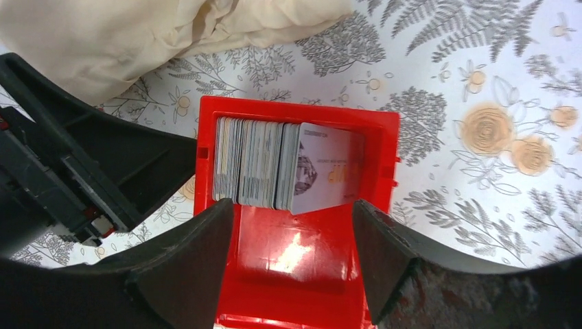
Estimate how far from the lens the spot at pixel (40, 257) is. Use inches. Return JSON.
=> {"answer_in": 11.3}
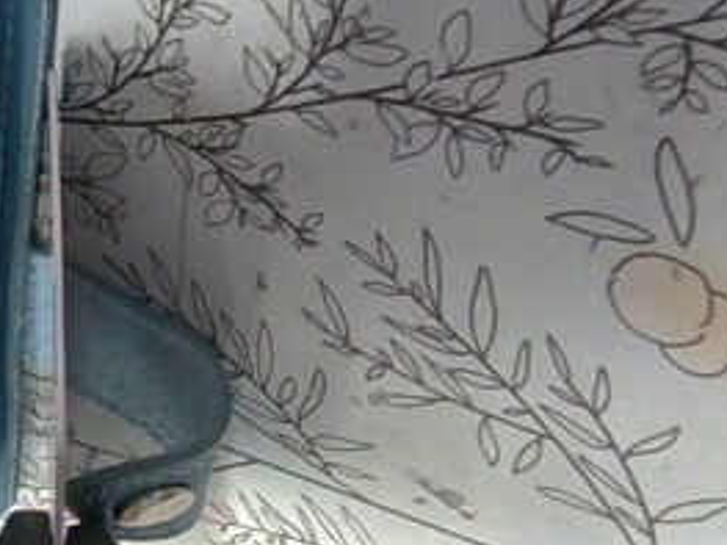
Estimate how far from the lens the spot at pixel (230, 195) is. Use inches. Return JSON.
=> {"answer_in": 5.2}
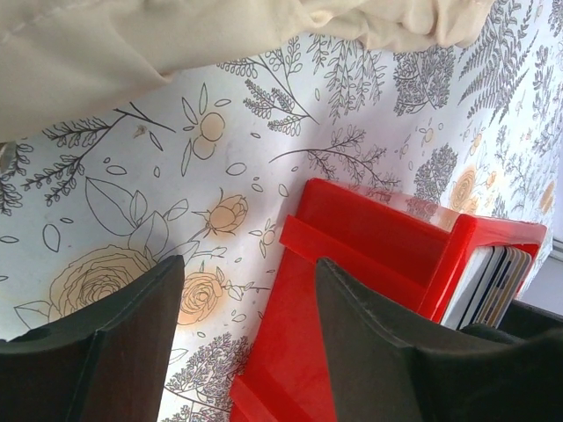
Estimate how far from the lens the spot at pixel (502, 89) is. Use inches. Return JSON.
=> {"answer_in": 11.8}
